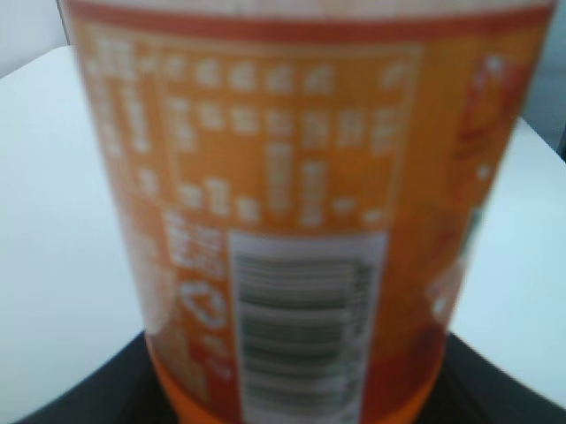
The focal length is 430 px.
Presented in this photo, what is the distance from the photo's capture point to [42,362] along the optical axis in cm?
19.4

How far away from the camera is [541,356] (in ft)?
0.624

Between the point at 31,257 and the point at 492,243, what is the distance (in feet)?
0.860

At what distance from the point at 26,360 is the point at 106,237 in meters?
0.086

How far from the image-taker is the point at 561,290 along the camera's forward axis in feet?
0.735

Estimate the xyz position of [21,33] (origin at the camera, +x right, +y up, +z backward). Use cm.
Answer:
(-30.6, 19.3, -51.4)

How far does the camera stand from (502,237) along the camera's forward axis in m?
0.256

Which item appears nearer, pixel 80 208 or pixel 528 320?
pixel 528 320

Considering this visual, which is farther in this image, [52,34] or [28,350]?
[52,34]

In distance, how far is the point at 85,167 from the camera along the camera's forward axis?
1.077 feet

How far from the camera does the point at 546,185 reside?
0.301 metres

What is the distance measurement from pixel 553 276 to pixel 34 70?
0.528 m

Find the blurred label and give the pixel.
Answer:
[301,222]

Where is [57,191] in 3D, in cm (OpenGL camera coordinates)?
(-15.6, 0.4, -30.3)

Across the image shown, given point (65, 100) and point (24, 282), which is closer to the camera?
point (24, 282)

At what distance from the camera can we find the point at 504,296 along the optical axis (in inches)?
8.62

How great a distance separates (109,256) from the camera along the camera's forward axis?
0.822ft

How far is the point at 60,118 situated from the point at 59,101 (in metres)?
0.041
